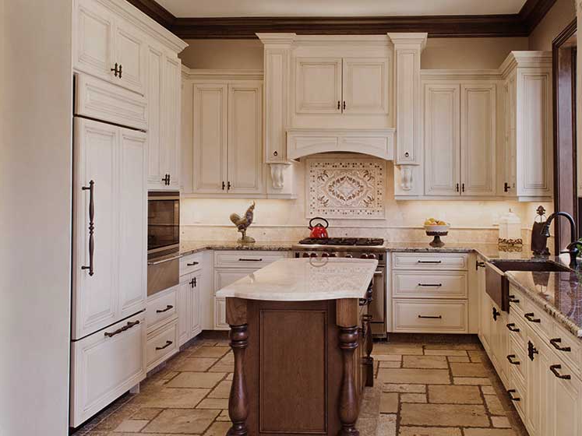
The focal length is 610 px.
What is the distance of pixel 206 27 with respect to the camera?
628 centimetres

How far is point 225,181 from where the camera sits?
6.10 m

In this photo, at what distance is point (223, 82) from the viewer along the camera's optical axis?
6081 millimetres

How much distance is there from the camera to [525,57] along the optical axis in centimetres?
528

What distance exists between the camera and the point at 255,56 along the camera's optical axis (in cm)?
636

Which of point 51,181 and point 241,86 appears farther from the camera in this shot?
point 241,86

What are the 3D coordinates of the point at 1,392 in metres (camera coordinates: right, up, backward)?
(-1.57, -0.94, -3.28)

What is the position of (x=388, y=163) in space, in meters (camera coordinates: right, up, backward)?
(1.00, 0.56, -6.32)

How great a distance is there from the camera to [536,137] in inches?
211

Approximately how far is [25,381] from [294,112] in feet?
11.7

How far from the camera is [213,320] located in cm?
582

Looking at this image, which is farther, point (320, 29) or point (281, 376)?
point (320, 29)

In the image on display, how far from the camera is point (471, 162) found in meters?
5.94

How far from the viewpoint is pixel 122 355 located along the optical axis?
3.88 metres

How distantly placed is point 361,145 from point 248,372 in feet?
10.4

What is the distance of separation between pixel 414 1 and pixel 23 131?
3801 millimetres

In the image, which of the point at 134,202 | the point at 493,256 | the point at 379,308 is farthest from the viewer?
the point at 379,308

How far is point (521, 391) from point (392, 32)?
3937mm

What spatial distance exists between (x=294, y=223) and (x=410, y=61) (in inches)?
78.5

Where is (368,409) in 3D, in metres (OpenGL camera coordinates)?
(0.49, -1.23, -3.92)

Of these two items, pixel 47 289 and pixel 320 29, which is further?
pixel 320 29

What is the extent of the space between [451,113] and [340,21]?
4.72ft

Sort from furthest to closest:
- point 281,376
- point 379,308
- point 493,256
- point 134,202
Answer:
point 379,308
point 493,256
point 134,202
point 281,376
